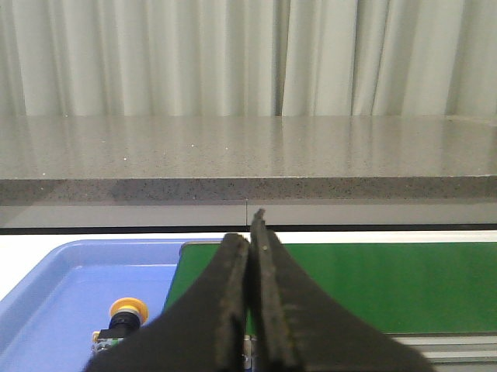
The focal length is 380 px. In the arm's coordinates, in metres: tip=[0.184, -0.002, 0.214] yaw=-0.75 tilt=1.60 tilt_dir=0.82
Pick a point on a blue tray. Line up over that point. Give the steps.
Blue tray: at (46, 294)
Spot straight below the gripper: below the image
Gap right in the image: about -0.220 m
Gap up in the image: about 0.282 m
Image right, in the arm's axes = (cos(yaw), sin(yaw)) = (cos(-0.75), sin(-0.75)) = (0.732, -0.682)
Image up, in the arm's axes = (-sin(yaw), cos(yaw)) = (0.682, 0.732)
Move = gap right * image right + gap up * image up = -0.220 * (0.732, -0.682) + 0.282 * (0.682, 0.732) = (0.031, 0.356) m
Goal = tip + move = (0.184, -0.002) + (0.031, 0.356) = (0.215, 0.354) m
Length of the move = sqrt(0.031^2 + 0.356^2) = 0.357 m
Already lined up (within 0.02 m)? 0.357 >= 0.02, so no
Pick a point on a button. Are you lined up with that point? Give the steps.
Button: at (125, 318)
Spot straight below the gripper: below the image
Gap right in the image: about -0.109 m
Gap up in the image: about 0.210 m
Image right, in the arm's axes = (cos(yaw), sin(yaw)) = (cos(-0.75), sin(-0.75)) = (0.732, -0.682)
Image up, in the arm's axes = (-sin(yaw), cos(yaw)) = (0.682, 0.732)
Move = gap right * image right + gap up * image up = -0.109 * (0.732, -0.682) + 0.210 * (0.682, 0.732) = (0.063, 0.228) m
Goal = tip + move = (0.184, -0.002) + (0.063, 0.228) = (0.247, 0.226) m
Length of the move = sqrt(0.063^2 + 0.228^2) = 0.237 m
Lined up (within 0.02 m)? 0.237 >= 0.02, so no
